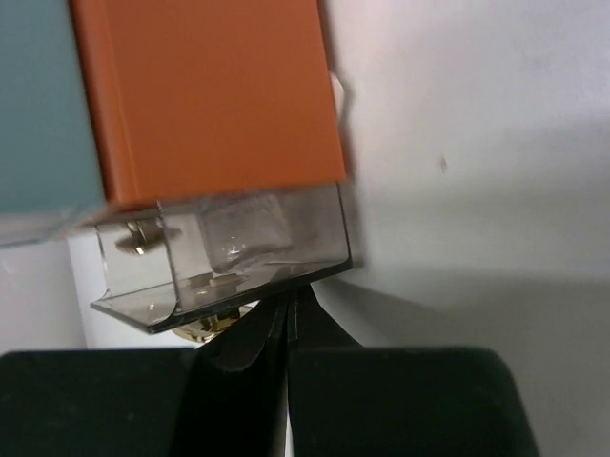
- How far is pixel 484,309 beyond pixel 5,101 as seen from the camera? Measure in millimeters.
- approx. 31 mm
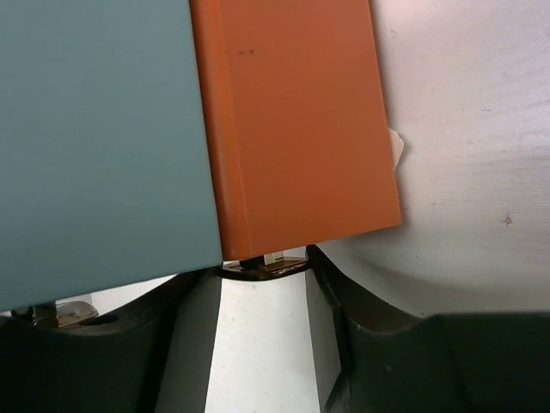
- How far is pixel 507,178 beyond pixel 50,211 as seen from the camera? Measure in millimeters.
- approx. 40 mm
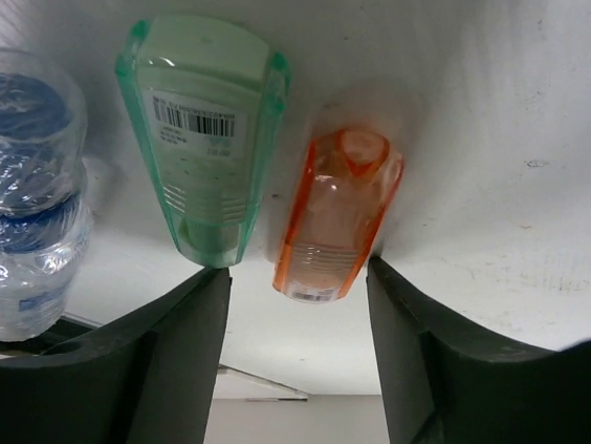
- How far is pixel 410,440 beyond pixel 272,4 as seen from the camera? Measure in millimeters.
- approx. 24 mm
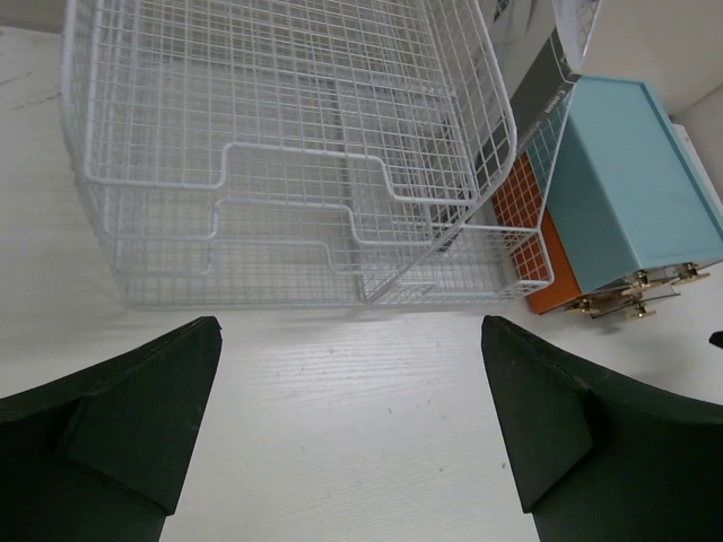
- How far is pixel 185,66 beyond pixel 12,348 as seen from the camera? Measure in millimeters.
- approx. 142 mm
